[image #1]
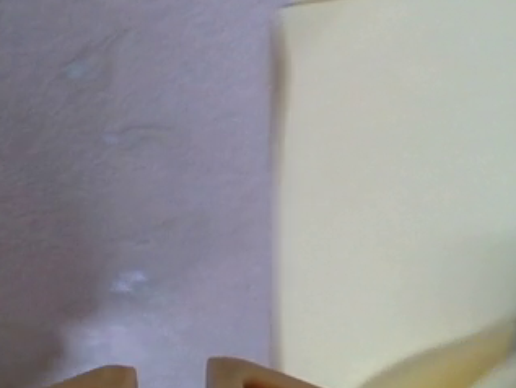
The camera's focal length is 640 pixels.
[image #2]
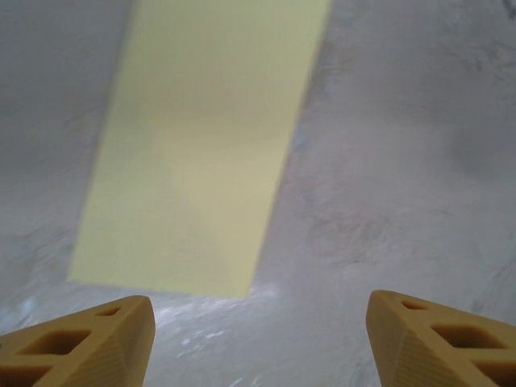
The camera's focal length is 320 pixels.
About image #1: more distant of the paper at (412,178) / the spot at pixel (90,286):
paper at (412,178)
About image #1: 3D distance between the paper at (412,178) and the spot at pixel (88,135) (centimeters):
8.5
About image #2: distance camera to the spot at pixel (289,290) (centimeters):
21.6
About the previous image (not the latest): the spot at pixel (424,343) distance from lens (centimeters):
17.6
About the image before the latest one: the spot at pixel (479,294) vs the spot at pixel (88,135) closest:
spot at pixel (88,135)
